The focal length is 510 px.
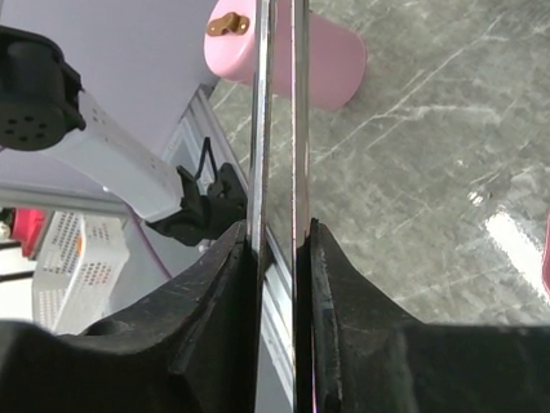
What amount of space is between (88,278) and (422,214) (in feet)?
2.534

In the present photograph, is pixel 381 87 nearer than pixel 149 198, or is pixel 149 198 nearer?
pixel 381 87

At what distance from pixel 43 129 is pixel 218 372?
16.47 inches

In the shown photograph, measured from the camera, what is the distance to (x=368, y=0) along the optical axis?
0.608m

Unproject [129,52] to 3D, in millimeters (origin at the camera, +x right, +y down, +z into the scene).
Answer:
(-237, -253, 824)

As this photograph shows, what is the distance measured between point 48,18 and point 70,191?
1.121ft

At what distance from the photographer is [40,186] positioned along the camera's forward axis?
3.074ft

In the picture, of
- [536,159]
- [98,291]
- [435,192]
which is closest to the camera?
[536,159]

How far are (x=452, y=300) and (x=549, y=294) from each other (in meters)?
0.103

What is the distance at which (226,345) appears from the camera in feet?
0.367

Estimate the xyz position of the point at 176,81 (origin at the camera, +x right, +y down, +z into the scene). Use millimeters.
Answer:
(-175, -222, 897)

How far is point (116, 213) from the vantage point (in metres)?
1.020

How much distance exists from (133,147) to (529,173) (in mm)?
403

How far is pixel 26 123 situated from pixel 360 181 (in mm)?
347

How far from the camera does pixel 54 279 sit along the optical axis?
1.304 metres

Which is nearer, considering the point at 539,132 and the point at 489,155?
the point at 539,132

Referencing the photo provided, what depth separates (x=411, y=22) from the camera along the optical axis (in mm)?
549

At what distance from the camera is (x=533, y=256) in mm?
416

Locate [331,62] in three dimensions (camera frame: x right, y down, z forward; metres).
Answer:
(0.065, -0.166, 0.572)

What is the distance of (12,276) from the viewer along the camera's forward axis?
1.947 m

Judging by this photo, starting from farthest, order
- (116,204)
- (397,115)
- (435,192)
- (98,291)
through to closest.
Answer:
(98,291) > (116,204) > (397,115) > (435,192)

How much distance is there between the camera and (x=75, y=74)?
50.3cm

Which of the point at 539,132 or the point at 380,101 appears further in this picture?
the point at 380,101
